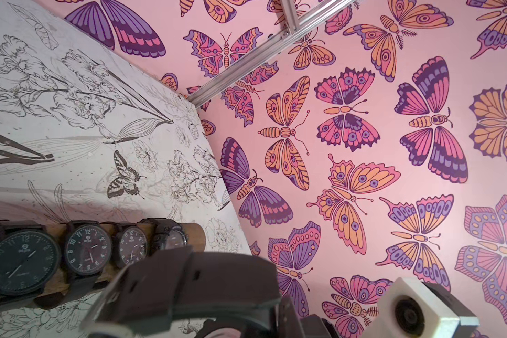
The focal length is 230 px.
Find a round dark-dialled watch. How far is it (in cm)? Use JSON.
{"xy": [129, 238], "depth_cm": 23.8}
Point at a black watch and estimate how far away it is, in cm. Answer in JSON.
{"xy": [21, 259], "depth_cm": 15.9}
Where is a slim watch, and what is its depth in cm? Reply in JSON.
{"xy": [88, 241], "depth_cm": 20.2}
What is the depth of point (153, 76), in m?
0.656
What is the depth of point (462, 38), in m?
0.630
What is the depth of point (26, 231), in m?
0.164
